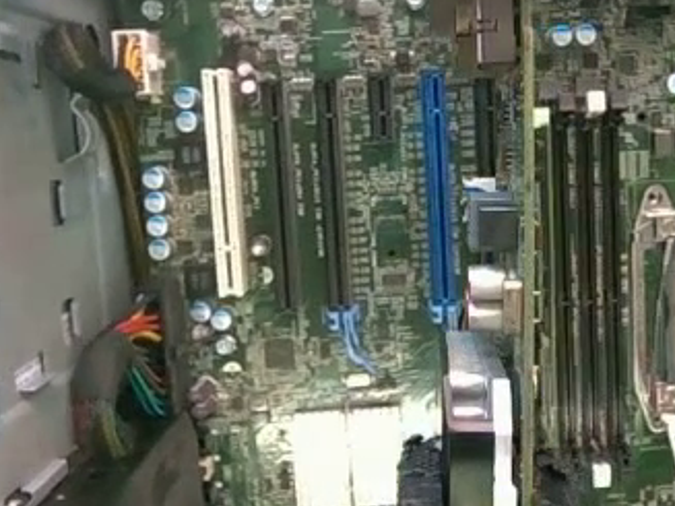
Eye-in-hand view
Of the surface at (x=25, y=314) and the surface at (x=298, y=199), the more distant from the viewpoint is the surface at (x=298, y=199).
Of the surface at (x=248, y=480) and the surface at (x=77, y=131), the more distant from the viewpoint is the surface at (x=248, y=480).
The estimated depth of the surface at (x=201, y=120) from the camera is 319 mm.
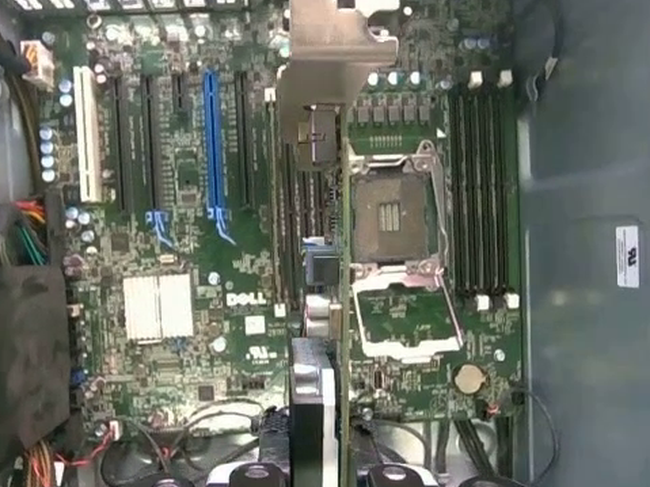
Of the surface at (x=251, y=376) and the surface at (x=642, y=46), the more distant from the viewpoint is the surface at (x=251, y=376).
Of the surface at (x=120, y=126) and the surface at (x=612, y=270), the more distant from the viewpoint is the surface at (x=120, y=126).
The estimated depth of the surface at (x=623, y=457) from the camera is 267 mm.
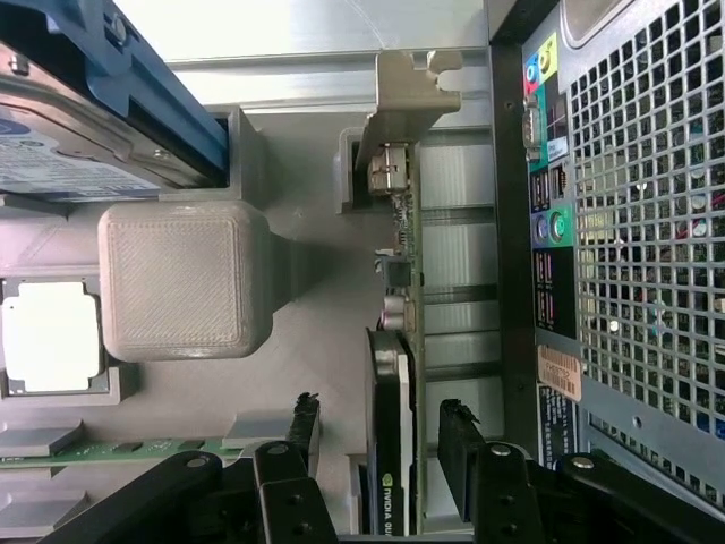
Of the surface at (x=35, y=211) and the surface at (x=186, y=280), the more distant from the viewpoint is the surface at (x=35, y=211).
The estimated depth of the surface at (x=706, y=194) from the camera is 108 mm.
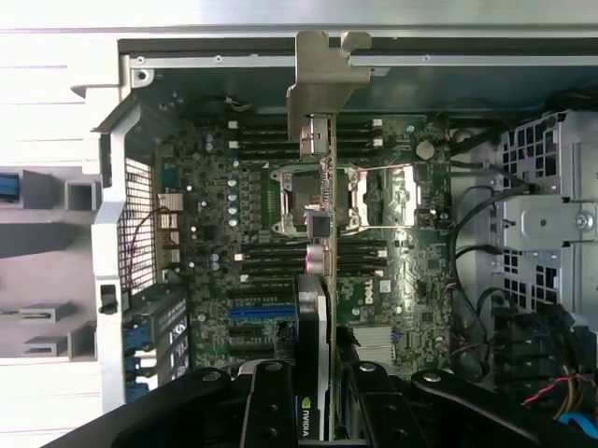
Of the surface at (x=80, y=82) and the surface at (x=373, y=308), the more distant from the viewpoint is the surface at (x=373, y=308).
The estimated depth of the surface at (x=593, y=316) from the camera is 322 mm.
